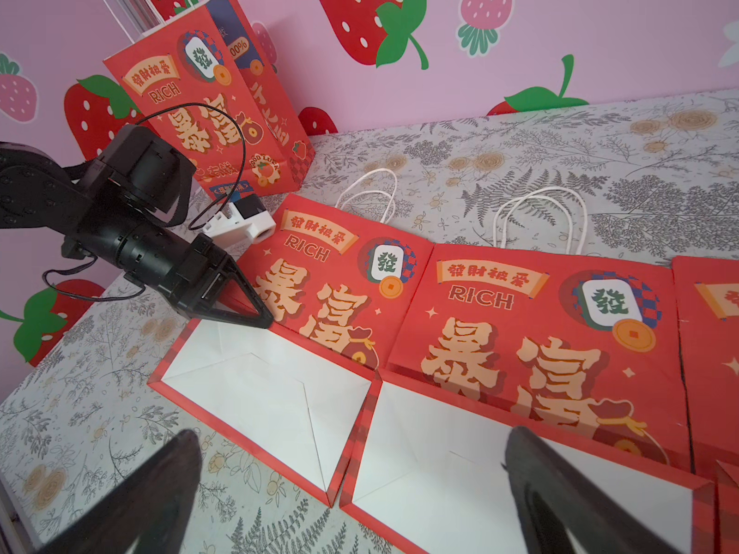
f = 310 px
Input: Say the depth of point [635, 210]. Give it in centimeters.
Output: 33.6
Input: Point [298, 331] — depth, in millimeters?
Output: 353
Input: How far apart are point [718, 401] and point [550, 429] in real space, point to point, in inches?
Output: 4.3
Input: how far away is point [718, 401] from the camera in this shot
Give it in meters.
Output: 0.225
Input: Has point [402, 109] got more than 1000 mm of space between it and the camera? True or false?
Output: false
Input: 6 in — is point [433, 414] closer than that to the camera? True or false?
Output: false
